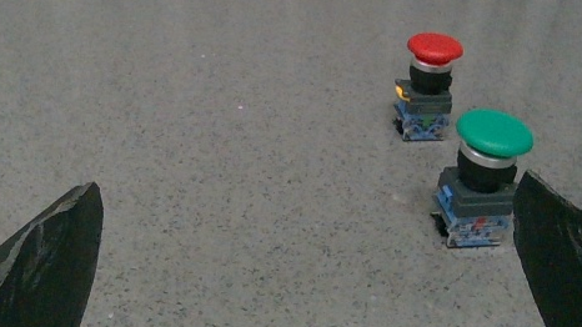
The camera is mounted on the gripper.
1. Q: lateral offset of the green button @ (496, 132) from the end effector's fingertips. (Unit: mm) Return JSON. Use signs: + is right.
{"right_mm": 117}
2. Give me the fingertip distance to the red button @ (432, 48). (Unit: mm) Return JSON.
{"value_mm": 277}
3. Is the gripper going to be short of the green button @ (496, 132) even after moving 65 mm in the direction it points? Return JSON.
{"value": true}
